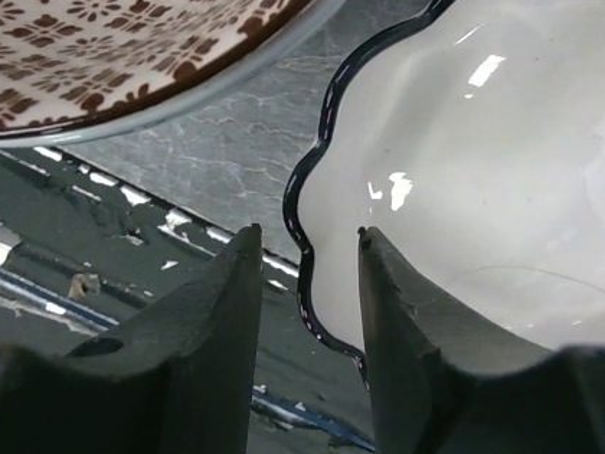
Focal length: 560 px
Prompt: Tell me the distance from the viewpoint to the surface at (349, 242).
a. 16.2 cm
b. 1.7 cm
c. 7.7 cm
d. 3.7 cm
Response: a

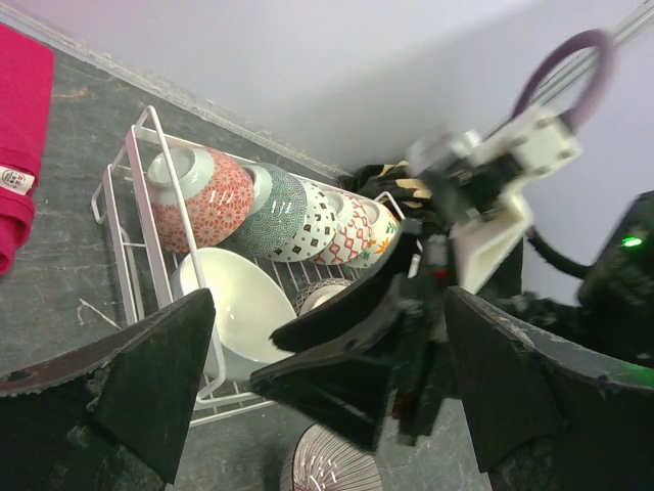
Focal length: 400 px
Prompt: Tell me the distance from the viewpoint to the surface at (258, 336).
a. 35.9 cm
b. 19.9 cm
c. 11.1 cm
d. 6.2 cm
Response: a

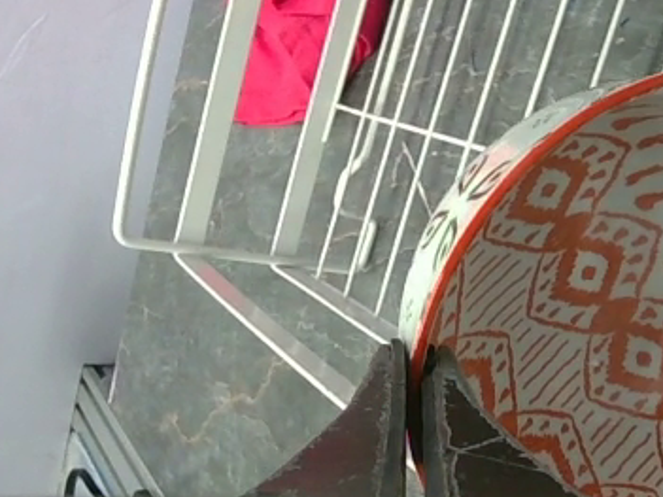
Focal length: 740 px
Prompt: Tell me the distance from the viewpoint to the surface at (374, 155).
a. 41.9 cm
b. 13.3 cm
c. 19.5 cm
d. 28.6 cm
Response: a

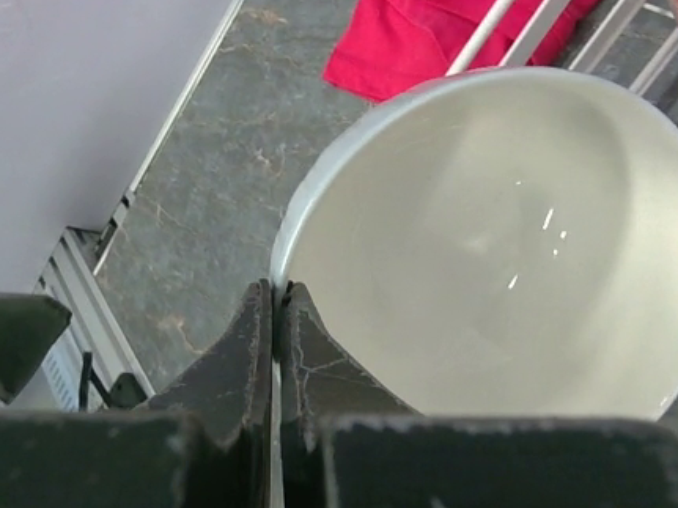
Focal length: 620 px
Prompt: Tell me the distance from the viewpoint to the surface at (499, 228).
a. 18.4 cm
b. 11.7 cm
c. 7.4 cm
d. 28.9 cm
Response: a

